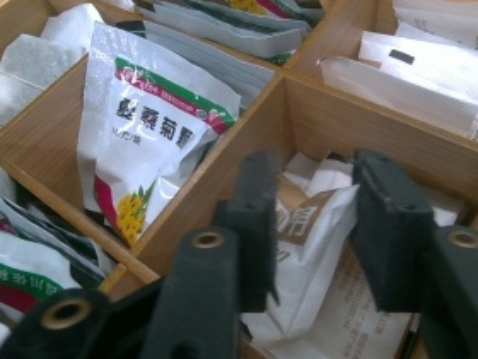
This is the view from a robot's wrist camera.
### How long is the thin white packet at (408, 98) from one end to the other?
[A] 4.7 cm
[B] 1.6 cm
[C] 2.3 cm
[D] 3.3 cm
[A] 4.7 cm

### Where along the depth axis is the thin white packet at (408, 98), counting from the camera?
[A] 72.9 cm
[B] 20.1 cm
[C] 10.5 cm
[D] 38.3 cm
[C] 10.5 cm

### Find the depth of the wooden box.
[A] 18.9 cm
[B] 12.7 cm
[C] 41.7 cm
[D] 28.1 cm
[B] 12.7 cm

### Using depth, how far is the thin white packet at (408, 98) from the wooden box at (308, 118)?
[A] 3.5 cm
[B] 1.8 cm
[A] 3.5 cm

